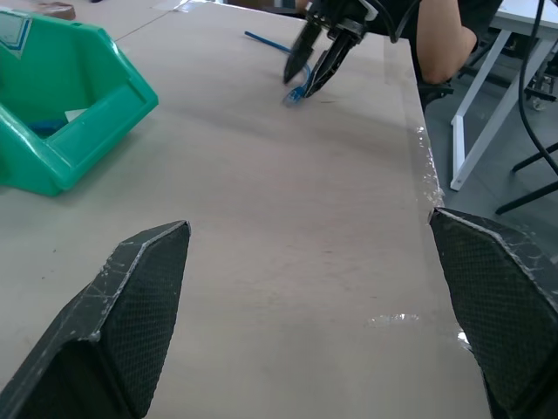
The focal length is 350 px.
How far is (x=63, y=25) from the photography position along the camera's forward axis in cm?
25.1

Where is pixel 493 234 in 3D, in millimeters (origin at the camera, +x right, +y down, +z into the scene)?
(46, 5, 72)

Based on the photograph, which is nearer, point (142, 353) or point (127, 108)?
point (142, 353)

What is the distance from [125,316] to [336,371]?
12.7 cm

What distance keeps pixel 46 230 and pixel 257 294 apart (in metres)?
0.135

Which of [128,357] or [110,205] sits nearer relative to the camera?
[128,357]

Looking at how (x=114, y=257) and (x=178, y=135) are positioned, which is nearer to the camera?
(x=114, y=257)

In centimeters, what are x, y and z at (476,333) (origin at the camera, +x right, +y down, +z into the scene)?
(4.4, 2.8, 7.6)

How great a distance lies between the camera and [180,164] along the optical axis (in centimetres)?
26.6

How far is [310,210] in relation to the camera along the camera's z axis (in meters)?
0.244

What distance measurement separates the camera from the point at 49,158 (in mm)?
202

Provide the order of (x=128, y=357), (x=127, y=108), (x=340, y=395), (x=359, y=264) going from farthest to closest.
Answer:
1. (x=127, y=108)
2. (x=359, y=264)
3. (x=340, y=395)
4. (x=128, y=357)

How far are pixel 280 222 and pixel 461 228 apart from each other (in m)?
0.157

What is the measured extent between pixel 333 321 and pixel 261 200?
10.1cm

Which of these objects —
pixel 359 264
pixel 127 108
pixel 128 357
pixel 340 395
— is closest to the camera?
pixel 128 357

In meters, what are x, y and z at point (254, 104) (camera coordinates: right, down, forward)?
(-0.025, -0.107, 0.347)

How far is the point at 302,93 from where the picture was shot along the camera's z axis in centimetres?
36.5

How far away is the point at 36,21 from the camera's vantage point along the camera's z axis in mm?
254

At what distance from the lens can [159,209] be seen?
0.230 meters

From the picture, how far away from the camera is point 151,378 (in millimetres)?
72

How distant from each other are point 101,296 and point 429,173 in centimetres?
28.7

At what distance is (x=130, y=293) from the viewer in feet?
0.210

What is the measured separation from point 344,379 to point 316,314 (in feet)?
0.116
